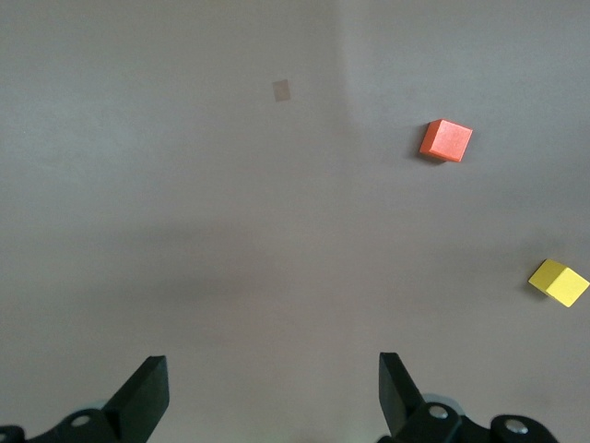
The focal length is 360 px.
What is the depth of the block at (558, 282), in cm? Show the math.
Actual size ≈ 5.2 cm
Opposite edges: (549, 296), (569, 267)
Size in pixels = √((569 - 549)² + (296 - 267)²) = 35 px
Depth = focal length · actual size / size in pixels = 360 · 5.2 / 35 = 53.5 cm
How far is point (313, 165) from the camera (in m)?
0.565
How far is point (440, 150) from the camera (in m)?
0.518
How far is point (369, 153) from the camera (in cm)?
56.0
